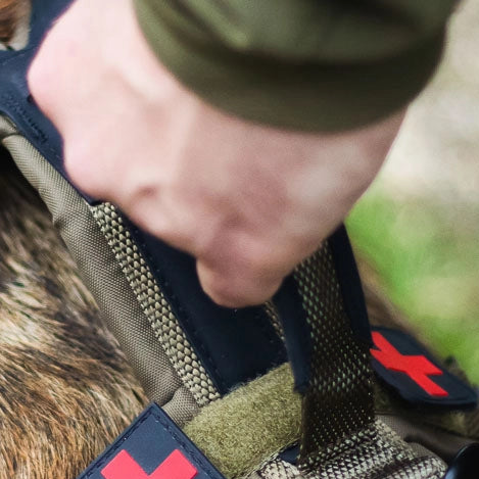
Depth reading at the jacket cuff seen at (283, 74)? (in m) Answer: 0.547 m.
